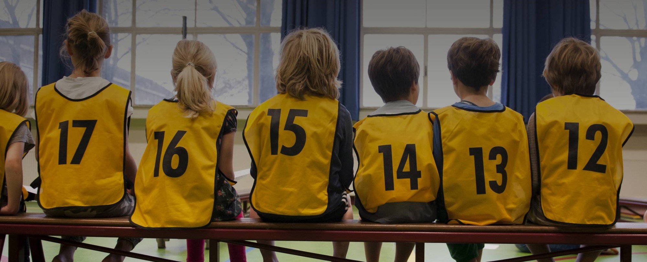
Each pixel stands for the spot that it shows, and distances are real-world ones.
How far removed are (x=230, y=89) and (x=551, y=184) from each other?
5.30m

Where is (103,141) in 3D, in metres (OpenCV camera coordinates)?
(-0.87, 0.04, 1.76)

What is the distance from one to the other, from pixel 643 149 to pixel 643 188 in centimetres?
51

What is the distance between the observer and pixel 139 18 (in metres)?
6.43

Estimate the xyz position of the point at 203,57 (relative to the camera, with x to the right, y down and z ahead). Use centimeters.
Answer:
(-50, -31, 184)

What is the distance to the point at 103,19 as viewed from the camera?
189 centimetres

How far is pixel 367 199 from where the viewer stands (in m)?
1.76

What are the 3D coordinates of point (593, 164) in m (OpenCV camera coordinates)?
(0.99, 0.12, 1.63)

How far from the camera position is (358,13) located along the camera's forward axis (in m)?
5.95

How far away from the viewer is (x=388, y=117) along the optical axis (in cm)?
176

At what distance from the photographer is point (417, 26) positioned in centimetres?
621

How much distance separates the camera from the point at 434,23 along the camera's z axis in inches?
244

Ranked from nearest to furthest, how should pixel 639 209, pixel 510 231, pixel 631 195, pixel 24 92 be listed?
1. pixel 510 231
2. pixel 24 92
3. pixel 639 209
4. pixel 631 195

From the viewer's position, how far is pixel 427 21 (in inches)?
244

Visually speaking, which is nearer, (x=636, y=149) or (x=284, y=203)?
(x=284, y=203)

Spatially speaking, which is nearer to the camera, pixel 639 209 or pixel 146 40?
pixel 639 209

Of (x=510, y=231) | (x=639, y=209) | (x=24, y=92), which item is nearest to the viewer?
(x=510, y=231)

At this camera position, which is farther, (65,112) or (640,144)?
(640,144)

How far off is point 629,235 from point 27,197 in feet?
8.46

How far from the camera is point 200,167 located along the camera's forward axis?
5.50ft

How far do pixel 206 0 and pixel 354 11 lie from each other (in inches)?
86.6

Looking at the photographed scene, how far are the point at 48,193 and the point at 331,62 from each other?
1248mm

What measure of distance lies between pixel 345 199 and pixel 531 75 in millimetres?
4799
